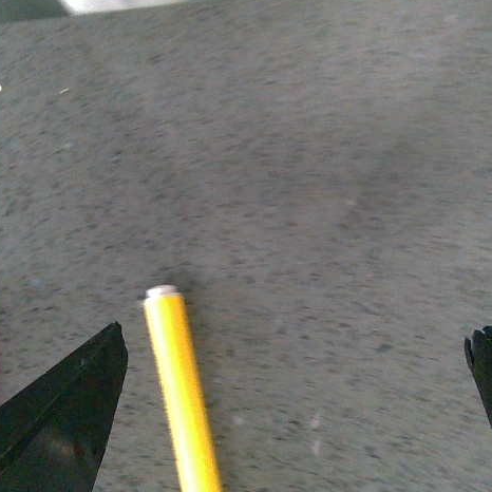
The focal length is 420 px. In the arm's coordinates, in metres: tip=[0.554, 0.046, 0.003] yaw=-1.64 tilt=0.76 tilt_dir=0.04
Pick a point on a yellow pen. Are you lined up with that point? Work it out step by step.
Yellow pen: at (165, 304)
Where the gripper would land if lowered vertically: (292, 340)
Offset right in the image: about -0.056 m
Offset up in the image: about 0.015 m
Image right, in the arm's axes = (cos(yaw), sin(yaw)) = (cos(-1.64), sin(-1.64)) = (-0.069, -0.998)
Image up, in the arm's axes = (-sin(yaw), cos(yaw)) = (0.998, -0.069)
Move = offset right * image right + offset up * image up = -0.056 * (-0.069, -0.998) + 0.015 * (0.998, -0.069) = (0.019, 0.055) m
Goal = tip + move = (0.554, 0.046) + (0.019, 0.055) = (0.573, 0.101) m
Length of the move = sqrt(0.019^2 + 0.055^2) = 0.058 m
Lined up (within 0.02 m)? 0.058 >= 0.02, so no
